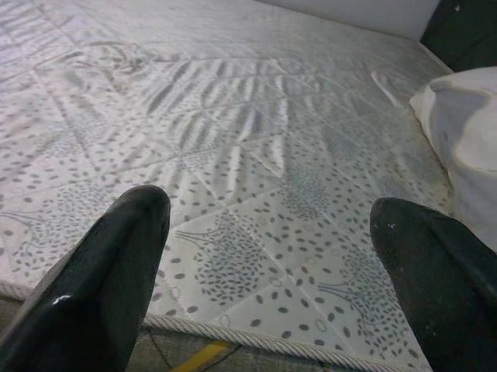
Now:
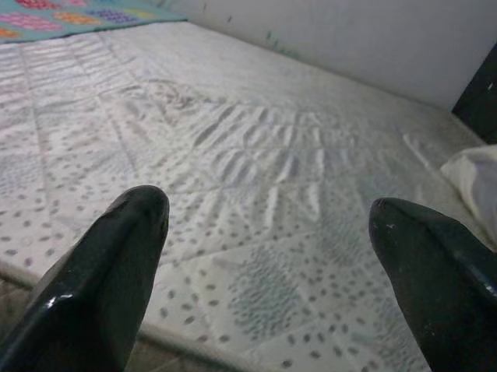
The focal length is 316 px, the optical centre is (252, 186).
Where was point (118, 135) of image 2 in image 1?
[62, 112]
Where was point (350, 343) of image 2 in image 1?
[317, 293]
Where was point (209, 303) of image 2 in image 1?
[176, 277]
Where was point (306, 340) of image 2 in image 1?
[274, 297]
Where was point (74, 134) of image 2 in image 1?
[11, 117]
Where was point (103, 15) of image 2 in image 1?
out of view
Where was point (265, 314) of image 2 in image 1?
[232, 279]
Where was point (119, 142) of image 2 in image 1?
[64, 120]
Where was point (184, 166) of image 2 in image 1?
[138, 138]
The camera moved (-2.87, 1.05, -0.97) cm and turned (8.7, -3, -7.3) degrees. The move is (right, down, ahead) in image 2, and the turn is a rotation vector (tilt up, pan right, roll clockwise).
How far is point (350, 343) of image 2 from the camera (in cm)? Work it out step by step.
Match in image 1: (317, 293)
Lens distortion: small
With the camera's turn undone = (317, 293) rotated by (-8.7, 3, 7.3) degrees = (321, 361)
Parallax in x = 321 - 350 = -29 px
Pixels from centre = 321 - 252 = 69 px
Depth = (focal length × move right - pixels from centre × move ahead) / parallax = (316 × (-2.87) - 69 × (-0.97)) / (-29) = (-906.92 - (-66.93)) / (-29) = -839.99 / (-29) = 29.0 cm
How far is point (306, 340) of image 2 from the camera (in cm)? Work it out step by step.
Match in image 1: (274, 297)
Lens distortion: small
With the camera's turn undone = (274, 297) rotated by (-8.7, 3, 7.3) degrees = (274, 358)
Parallax in x = 274 - 306 = -32 px
Pixels from centre = 274 - 252 = 22 px
Depth = (focal length × move right - pixels from centre × move ahead) / parallax = (316 × (-2.87) - 22 × (-0.97)) / (-32) = (-906.92 - (-21.34)) / (-32) = -885.58 / (-32) = 27.7 cm
